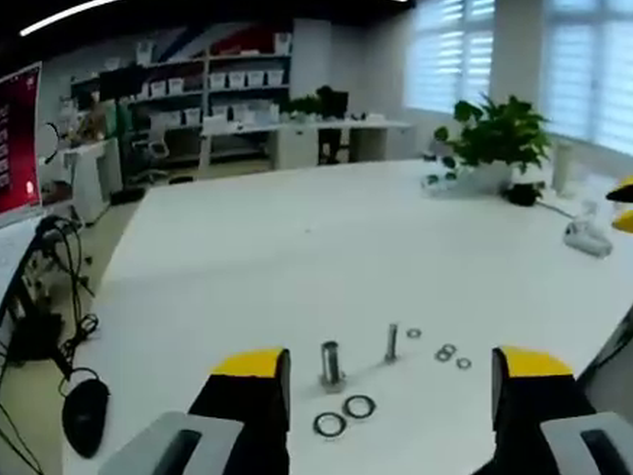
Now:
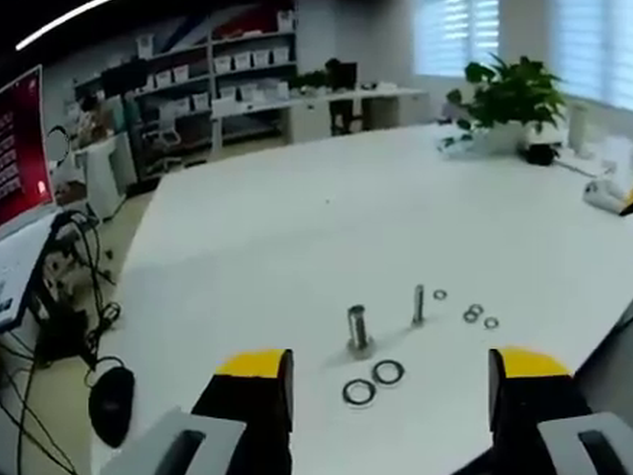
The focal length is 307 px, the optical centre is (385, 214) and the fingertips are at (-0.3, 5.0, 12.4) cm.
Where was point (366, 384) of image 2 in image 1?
[337, 417]
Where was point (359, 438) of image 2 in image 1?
[331, 467]
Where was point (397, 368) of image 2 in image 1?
[368, 403]
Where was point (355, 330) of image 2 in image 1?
[328, 365]
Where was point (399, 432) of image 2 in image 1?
[369, 464]
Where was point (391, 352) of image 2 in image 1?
[363, 388]
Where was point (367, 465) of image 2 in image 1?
out of view
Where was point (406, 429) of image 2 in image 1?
[376, 462]
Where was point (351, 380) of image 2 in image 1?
[322, 412]
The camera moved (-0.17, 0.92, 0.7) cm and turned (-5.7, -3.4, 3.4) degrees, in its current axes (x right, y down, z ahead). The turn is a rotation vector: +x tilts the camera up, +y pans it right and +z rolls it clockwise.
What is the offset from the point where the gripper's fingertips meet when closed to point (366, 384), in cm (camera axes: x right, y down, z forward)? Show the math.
In image 1: (337, 417)
Lens distortion: too large to triangulate
Depth by eye ~ 28.9 cm
Right of the camera ~ -2.0 cm
Down from the camera ~ 17.9 cm
Offset = (right, down, depth) - fingertips = (-2.0, 17.9, 28.9) - (-0.3, 5.0, 12.4) = (-1.7, 12.9, 16.5) cm
Between the fingers? no
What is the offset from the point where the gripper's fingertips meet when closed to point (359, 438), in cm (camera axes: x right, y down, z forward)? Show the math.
In image 1: (331, 467)
Lens distortion: too large to triangulate
Depth by eye ~ 23.2 cm
Right of the camera ~ -2.4 cm
Down from the camera ~ 21.0 cm
Offset = (right, down, depth) - fingertips = (-2.4, 21.0, 23.2) - (-0.3, 5.0, 12.4) = (-2.1, 16.0, 10.8) cm
Between the fingers? no
